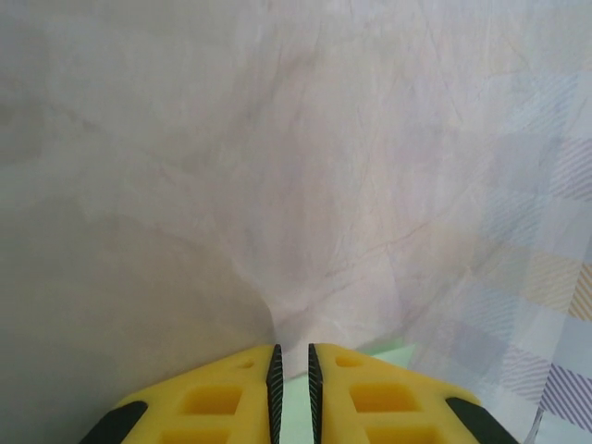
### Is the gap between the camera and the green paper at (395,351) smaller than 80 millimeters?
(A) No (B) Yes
A

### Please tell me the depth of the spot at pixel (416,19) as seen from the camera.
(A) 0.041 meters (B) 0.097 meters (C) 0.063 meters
B

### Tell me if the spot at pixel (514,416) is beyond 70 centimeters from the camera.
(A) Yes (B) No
B

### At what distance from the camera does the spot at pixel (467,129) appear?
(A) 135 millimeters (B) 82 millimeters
A

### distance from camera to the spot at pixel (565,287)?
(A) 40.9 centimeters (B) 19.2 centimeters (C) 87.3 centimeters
A

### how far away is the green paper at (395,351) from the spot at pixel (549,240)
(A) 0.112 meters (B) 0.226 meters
B

